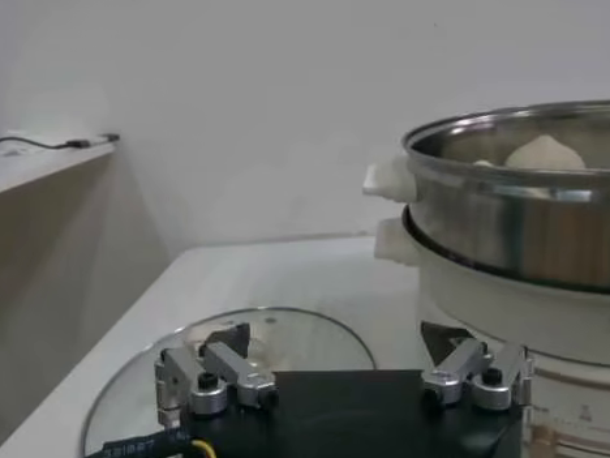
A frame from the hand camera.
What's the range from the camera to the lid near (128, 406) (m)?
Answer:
0.424 metres.
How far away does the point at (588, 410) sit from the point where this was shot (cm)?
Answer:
27.6 centimetres.
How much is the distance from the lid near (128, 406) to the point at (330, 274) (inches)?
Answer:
12.4 inches.
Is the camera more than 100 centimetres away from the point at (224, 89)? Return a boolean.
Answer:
False
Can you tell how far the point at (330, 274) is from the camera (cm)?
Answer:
63.0 centimetres.
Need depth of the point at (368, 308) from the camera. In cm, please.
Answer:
53.5 centimetres.
